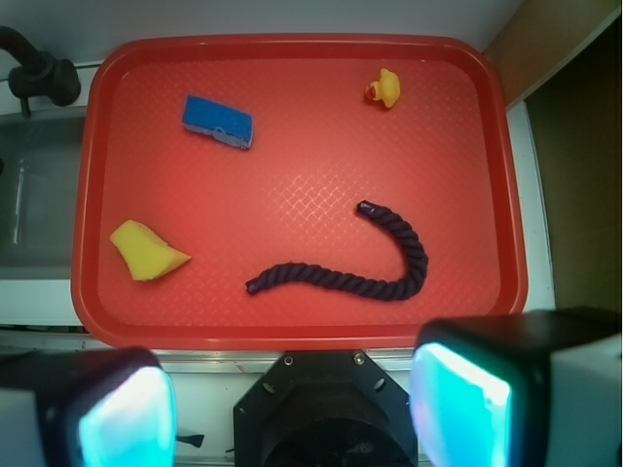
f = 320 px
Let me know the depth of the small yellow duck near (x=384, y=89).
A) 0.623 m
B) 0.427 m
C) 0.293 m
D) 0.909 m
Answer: C
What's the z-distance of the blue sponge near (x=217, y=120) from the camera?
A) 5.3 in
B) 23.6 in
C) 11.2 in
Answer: C
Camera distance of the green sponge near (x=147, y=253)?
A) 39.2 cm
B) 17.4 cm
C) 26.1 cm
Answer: C
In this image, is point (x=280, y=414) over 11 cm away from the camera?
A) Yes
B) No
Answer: A
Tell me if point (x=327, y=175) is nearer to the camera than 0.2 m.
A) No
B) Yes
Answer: A
